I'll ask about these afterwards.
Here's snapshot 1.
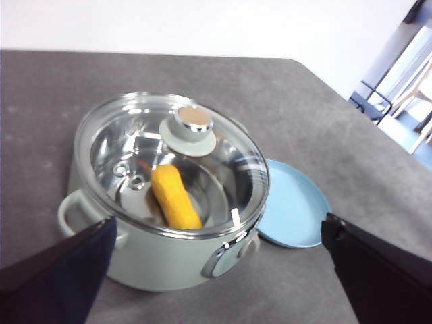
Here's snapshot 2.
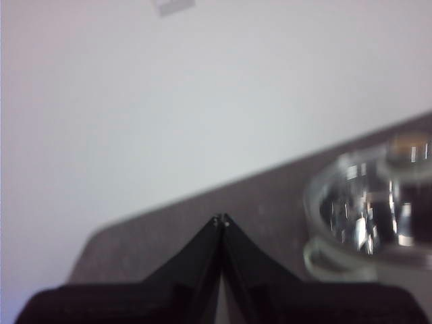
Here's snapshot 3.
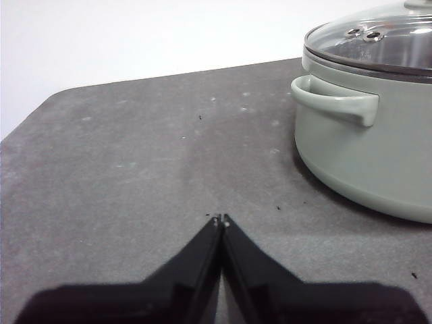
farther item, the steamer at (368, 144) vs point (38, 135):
Point (38, 135).
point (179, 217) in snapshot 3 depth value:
31.0 centimeters.
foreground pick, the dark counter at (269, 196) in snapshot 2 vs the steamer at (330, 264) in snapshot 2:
The steamer.
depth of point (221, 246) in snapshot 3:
11.2 centimeters.
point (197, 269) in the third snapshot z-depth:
8.5 centimeters.
